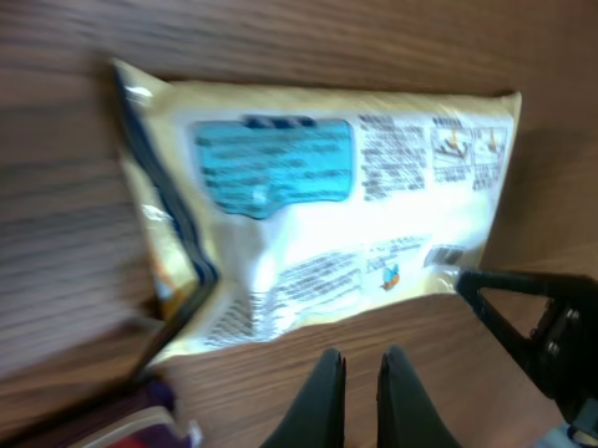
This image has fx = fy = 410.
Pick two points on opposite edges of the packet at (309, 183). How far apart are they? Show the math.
True size ≈ 10.9 cm
Edges: (297, 328), (317, 90)
Size in pixels = √((317 - 297)² + (328 - 90)²) = 239 px
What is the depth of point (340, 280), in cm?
19.8
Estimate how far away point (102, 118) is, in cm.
13.7
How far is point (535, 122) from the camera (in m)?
0.278
